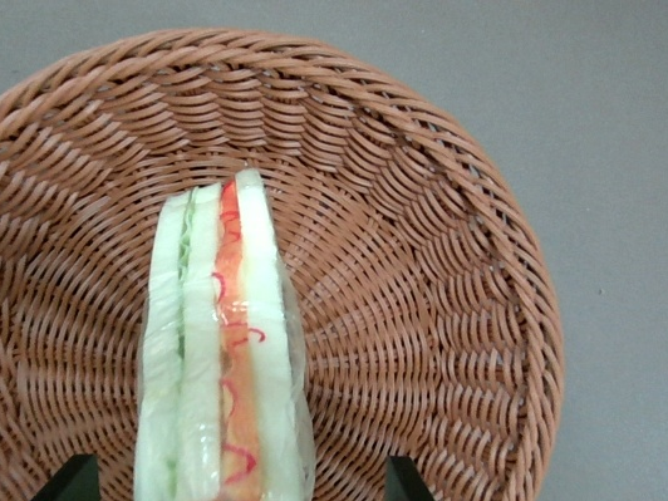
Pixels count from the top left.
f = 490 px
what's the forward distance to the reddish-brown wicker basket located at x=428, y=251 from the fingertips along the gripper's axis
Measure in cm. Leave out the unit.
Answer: 8.3
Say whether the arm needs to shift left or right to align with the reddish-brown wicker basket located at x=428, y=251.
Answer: right
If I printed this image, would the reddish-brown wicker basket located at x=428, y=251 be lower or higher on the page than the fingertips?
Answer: higher
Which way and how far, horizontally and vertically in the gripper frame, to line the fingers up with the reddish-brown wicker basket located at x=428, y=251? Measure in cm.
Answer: right: 8.3 and up: 6.7
